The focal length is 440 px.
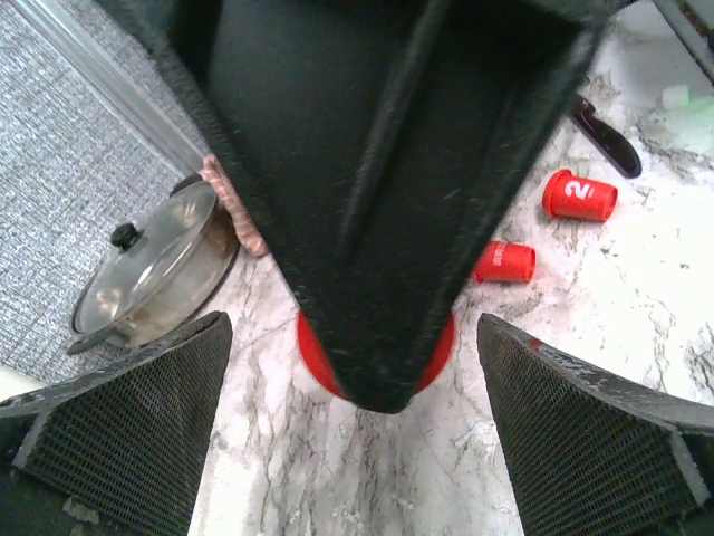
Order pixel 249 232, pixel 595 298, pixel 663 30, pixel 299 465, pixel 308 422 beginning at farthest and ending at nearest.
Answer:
pixel 249 232 → pixel 663 30 → pixel 308 422 → pixel 299 465 → pixel 595 298

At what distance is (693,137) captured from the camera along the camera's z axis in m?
0.31

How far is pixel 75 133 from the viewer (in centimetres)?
69.7

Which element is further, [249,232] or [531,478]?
[249,232]

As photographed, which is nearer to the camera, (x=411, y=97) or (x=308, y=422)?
(x=411, y=97)

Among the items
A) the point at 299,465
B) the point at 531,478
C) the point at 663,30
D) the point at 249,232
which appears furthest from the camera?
the point at 249,232

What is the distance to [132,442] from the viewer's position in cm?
8.7

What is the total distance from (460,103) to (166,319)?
1.802 ft

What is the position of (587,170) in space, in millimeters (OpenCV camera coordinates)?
(186, -80, 349)

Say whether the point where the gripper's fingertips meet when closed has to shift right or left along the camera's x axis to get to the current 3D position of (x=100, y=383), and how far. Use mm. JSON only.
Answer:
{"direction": "left", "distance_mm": 44}

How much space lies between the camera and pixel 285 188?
69mm

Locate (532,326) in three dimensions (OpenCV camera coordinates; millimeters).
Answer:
(116, 37, 287)

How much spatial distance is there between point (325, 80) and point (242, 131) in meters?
0.01

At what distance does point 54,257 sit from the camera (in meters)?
0.63

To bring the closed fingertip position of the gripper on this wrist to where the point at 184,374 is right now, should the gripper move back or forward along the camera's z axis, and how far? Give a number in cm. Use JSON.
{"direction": "back", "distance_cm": 3.8}

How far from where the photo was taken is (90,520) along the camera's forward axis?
78 millimetres

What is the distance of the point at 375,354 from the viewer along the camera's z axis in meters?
0.08

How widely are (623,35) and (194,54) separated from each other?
0.53 m

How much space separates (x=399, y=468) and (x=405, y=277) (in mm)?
239

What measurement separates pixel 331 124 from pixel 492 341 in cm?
9.1

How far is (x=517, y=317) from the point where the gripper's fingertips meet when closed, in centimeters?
18.9

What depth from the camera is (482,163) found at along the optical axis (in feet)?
0.22

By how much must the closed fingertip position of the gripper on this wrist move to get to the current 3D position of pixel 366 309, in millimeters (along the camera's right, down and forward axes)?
(8, -11, -75)

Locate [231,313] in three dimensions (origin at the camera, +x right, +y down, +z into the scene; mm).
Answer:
(-150, 52, 524)

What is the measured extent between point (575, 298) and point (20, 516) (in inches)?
11.46

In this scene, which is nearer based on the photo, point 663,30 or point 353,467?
point 353,467

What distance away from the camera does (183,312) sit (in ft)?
1.80
